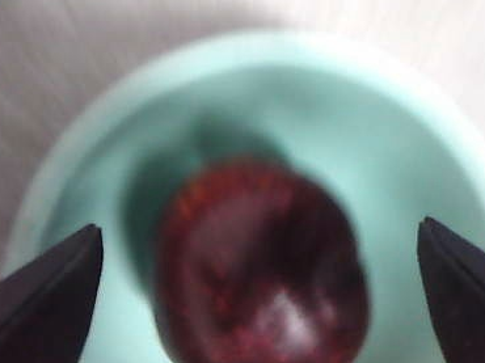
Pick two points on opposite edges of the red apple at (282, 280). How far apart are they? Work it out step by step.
True size ≈ 5.5 cm
Opposite edges: (154, 280), (365, 280)
Apparent size = 365 - 154 = 211 px
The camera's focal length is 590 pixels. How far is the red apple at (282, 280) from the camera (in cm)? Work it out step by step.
Depth = focal length × true size / apparent size = 590 × 5.5 / 211 = 15.4 cm
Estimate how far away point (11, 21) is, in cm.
19.9
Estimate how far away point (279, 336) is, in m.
0.14
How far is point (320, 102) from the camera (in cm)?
17.1
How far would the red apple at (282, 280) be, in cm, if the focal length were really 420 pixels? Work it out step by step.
Depth = focal length × true size / apparent size = 420 × 5.5 / 211 = 10.9 cm
